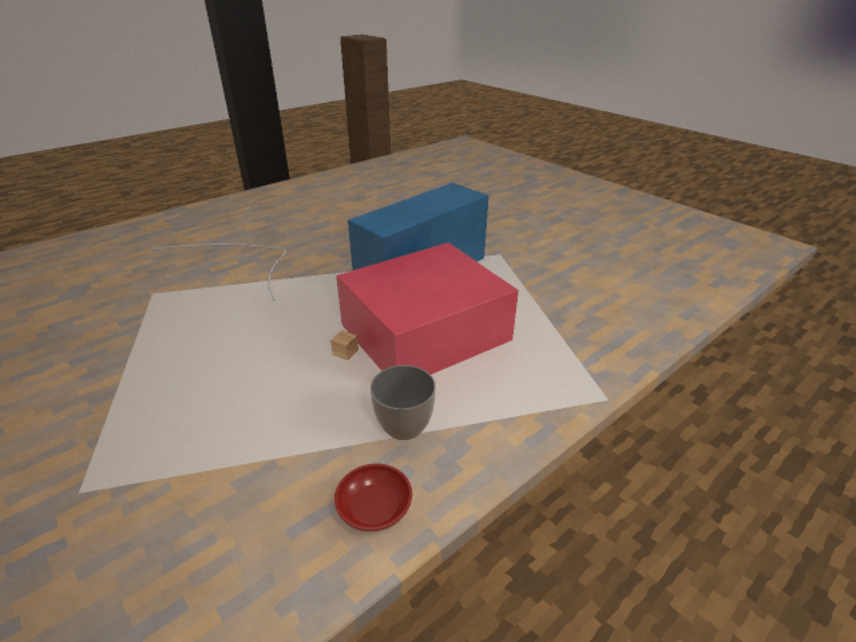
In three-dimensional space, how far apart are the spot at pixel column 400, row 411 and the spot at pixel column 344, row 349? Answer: Roughly 20.3 centimetres
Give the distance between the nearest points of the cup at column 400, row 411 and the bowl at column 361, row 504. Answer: Roughly 4.6 centimetres
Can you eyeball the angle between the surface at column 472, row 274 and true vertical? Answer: Roughly 90 deg
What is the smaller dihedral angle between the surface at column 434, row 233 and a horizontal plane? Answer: Roughly 90 deg
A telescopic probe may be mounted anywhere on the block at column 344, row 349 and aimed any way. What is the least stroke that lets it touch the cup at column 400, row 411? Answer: Roughly 12.2 centimetres
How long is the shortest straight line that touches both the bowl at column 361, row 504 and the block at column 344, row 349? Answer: Roughly 21.8 centimetres
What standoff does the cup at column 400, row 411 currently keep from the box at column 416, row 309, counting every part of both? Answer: Roughly 3.0 centimetres
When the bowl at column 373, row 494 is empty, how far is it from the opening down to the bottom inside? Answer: Roughly 1.6 centimetres
